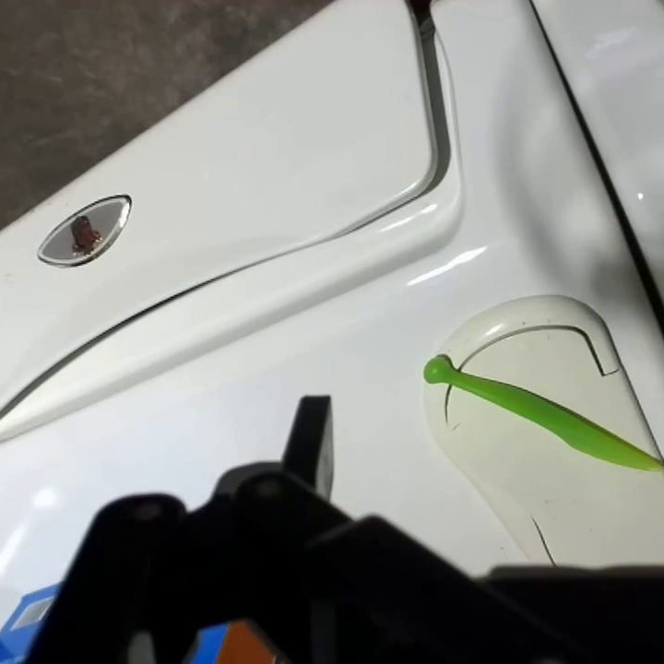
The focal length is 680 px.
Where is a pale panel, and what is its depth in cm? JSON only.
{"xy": [607, 526], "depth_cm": 48.8}
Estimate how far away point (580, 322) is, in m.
0.412
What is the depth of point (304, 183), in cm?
42.9
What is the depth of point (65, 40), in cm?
127.4
